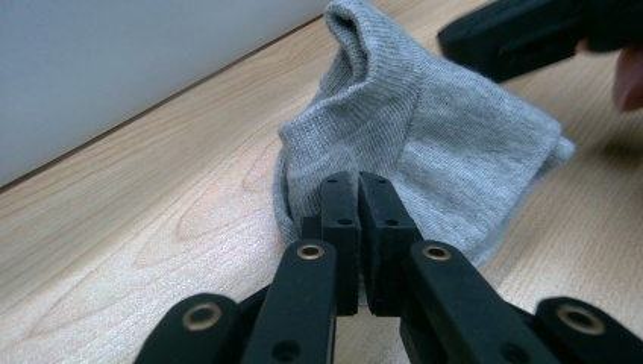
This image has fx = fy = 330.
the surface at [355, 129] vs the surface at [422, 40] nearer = The surface at [355, 129].
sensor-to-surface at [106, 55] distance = 12cm.
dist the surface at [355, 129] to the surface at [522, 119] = 5cm.
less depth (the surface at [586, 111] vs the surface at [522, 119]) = The surface at [522, 119].
